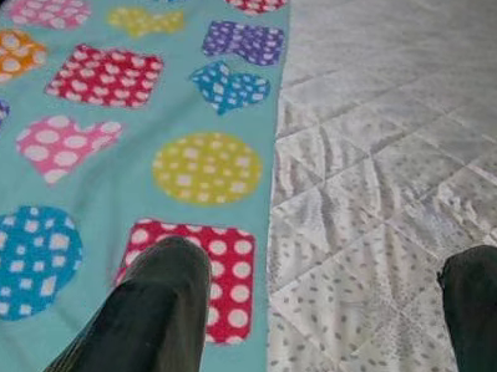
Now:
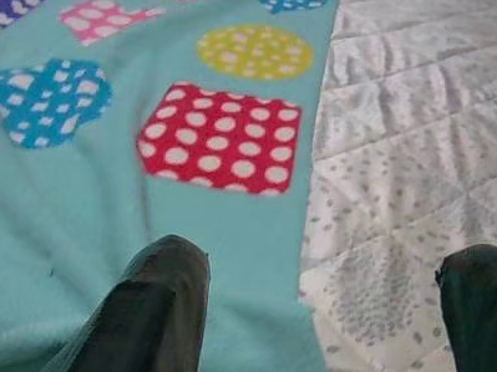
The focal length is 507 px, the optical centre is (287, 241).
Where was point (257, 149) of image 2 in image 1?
[218, 291]
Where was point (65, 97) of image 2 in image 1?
[39, 253]
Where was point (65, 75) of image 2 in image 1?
[35, 224]
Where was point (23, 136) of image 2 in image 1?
[6, 305]
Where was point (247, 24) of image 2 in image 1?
[197, 133]
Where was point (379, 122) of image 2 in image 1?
[323, 239]
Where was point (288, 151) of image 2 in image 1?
[246, 290]
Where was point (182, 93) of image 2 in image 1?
[145, 232]
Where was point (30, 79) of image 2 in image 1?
[4, 235]
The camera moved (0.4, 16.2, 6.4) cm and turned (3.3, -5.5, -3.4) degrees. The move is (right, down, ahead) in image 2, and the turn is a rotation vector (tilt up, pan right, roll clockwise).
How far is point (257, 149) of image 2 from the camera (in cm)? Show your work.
Same point in image 1: (218, 291)
Lens distortion: small
With the camera's turn undone = (218, 291) rotated by (-3.3, 5.5, 3.4) degrees = (263, 317)
Shift in y = 317 - 149 = 168 px
Pixels from centre = 317 - 241 = 76 px
Depth = (focal length · move down - pixels from centre · move ahead) / shift = (507 · 16.2 - 76 · 6.4) / 168 = (8213.4 - 486.4) / 168 = 7727 / 168 = 46.0 cm
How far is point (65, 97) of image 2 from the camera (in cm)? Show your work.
Same point in image 1: (39, 253)
Lens distortion: small
With the camera's turn undone = (39, 253) rotated by (-3.3, 5.5, 3.4) degrees = (95, 268)
Shift in y = 268 - 97 = 171 px
Pixels from centre = 268 - 241 = 27 px
Depth = (focal length · move down - pixels from centre · move ahead) / shift = (507 · 16.2 - 27 · 6.4) / 171 = (8213.4 - 172.8) / 171 = 8040.6 / 171 = 47.0 cm
